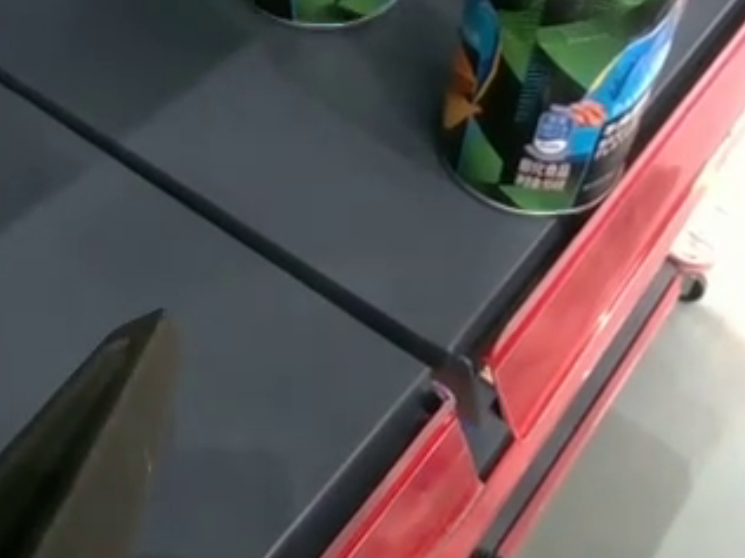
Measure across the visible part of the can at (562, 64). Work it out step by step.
Real size ≈ 5.8 cm
Opposite edges: (461, 42), (654, 85)
Apparent size = √((654 - 461)² + (85 - 42)²) = 198 px
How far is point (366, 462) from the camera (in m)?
0.215
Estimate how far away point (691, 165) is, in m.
0.323
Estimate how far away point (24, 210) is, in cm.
24.4
